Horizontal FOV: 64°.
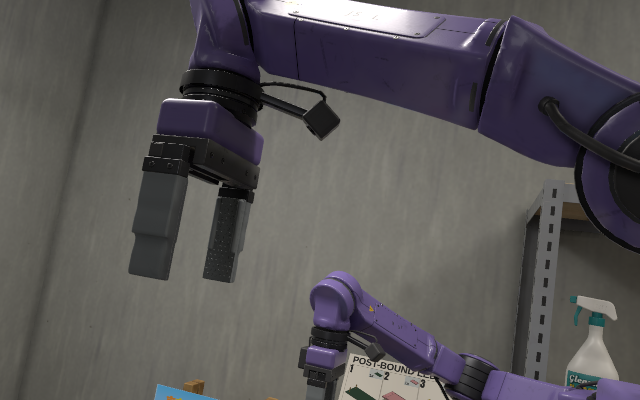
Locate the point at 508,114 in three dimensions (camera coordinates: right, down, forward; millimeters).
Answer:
(114, -52, 312)

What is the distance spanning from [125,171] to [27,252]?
0.459 m

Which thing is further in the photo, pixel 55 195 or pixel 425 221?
pixel 55 195

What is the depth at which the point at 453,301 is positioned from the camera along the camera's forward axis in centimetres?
155.0

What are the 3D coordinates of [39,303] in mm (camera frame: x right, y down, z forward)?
(-1077, 397, 1981)

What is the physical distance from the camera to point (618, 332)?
55.63 inches

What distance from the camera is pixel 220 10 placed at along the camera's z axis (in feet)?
1.303

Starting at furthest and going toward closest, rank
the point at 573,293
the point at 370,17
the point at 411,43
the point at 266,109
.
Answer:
the point at 266,109 → the point at 573,293 → the point at 370,17 → the point at 411,43

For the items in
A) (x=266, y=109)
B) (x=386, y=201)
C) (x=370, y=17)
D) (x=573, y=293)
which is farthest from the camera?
(x=266, y=109)

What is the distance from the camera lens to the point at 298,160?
177.1cm

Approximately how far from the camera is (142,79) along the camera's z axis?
2.019 metres

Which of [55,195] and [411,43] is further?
[55,195]

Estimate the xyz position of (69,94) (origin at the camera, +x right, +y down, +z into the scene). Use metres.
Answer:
(-0.978, -0.412, 2.014)

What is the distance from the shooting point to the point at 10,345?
1882 millimetres

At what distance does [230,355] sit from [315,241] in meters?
0.477

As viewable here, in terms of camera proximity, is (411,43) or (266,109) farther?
(266,109)

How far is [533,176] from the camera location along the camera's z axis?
154.4cm

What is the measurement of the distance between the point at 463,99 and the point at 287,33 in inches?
5.50

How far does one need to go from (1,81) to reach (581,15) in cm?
188.5

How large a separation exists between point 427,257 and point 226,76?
1289mm

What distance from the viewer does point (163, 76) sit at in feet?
6.536

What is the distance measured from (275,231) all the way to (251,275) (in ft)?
0.557

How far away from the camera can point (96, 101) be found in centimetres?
206.6
